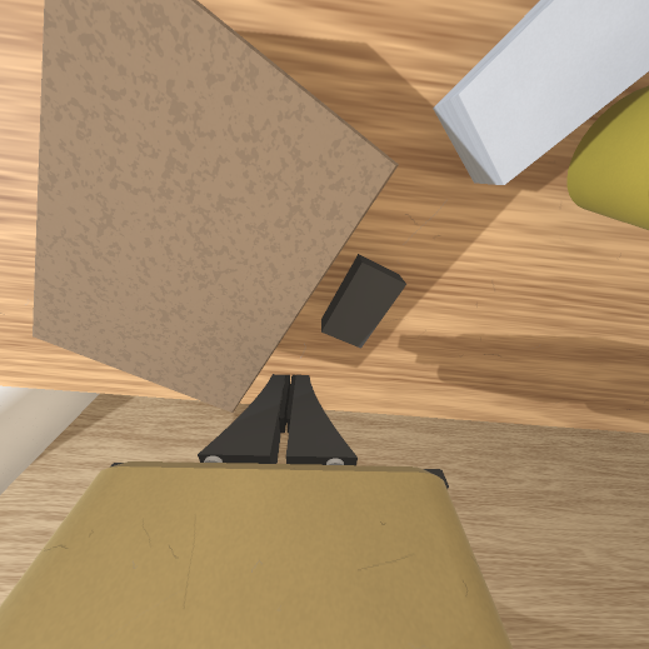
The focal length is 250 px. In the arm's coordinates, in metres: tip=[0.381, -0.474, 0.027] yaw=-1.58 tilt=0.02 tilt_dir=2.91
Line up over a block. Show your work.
Block: pixel (362, 301)
Where the gripper would land: (299, 318)
Offset right in the picture ≈ 0.038 m
Offset up in the picture ≈ 0.021 m
Picture right, in the arm's axes = (cos(yaw), sin(yaw)) = (cos(-1.58), sin(-1.58)) = (-0.009, -1.000)
Picture up, in the arm's axes = (-sin(yaw), cos(yaw)) = (1.000, -0.009)
Move = offset right × picture right + offset up × picture up = 0.038 × (-0.009, -1.000) + 0.021 × (1.000, -0.009) = (0.021, -0.038) m
Target = tip + move = (0.381, -0.474) + (0.021, -0.038) = (0.402, -0.512) m
Length of the move = √(0.021² + (-0.038)²) = 0.043 m
Already lined up (within 0.02 m)? 0.043 ≥ 0.02, so no
